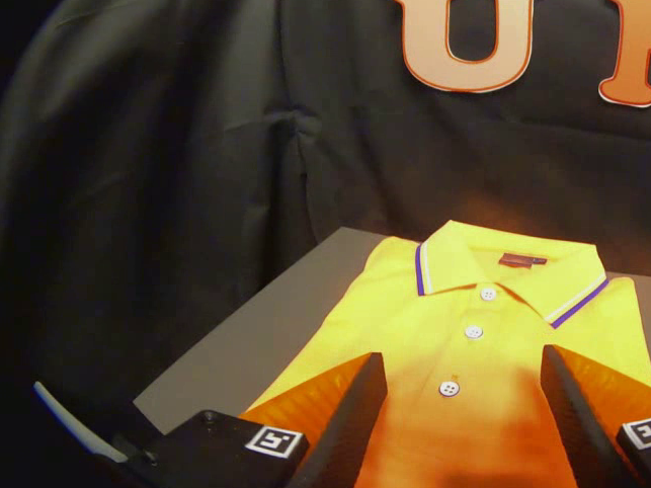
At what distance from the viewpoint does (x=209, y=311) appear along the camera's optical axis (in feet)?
2.558

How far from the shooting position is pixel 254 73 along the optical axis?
2.112 ft

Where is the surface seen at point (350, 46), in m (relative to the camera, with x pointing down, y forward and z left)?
(-0.520, 0.636, -0.009)

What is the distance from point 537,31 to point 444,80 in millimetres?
227

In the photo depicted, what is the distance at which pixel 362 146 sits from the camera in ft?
2.493

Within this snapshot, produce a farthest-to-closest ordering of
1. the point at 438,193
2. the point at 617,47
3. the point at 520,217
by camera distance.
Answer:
the point at 438,193 → the point at 520,217 → the point at 617,47

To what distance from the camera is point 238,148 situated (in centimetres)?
69.7

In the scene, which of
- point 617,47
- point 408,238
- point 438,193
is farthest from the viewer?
point 408,238

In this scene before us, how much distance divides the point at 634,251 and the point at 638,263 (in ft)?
0.138

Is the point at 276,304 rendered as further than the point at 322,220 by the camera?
No

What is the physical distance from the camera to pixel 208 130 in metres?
0.634

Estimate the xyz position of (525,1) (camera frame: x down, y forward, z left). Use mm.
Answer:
(-539, 362, -313)

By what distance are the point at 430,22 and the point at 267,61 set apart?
38.0 centimetres

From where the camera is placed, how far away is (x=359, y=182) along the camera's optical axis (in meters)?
0.807

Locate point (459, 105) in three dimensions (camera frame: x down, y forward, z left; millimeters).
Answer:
(-327, 569, -253)

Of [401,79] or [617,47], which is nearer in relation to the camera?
[617,47]

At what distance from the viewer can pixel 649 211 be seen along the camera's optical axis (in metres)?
0.408

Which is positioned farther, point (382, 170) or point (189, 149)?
point (382, 170)

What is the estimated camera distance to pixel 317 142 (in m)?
0.778

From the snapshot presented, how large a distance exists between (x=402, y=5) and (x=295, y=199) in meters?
0.596

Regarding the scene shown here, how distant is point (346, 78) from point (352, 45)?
0.316ft

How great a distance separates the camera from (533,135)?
0.503 metres

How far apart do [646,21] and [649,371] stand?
68.6 cm
